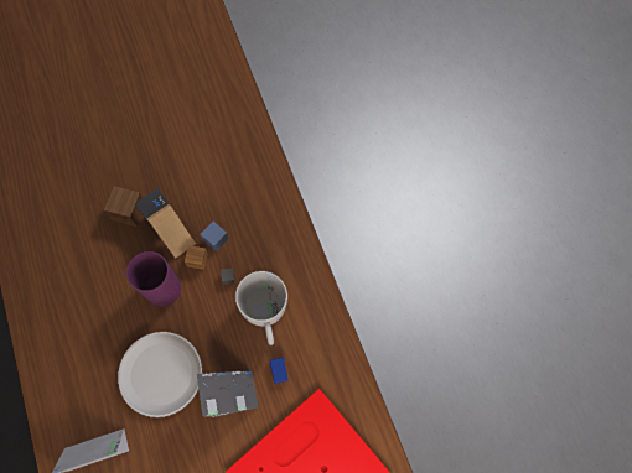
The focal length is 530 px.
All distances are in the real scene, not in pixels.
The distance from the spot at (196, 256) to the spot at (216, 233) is 2 in.
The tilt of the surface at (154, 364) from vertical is 90 deg.
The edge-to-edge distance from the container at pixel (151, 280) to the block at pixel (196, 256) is 1 in.
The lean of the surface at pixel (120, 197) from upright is 90 deg.
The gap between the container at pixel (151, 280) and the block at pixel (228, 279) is 3 in.
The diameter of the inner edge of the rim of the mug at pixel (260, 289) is 3 in.
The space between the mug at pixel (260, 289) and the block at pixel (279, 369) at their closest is 1 in.
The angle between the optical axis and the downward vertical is 20 deg.
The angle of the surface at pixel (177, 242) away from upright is 36 deg.
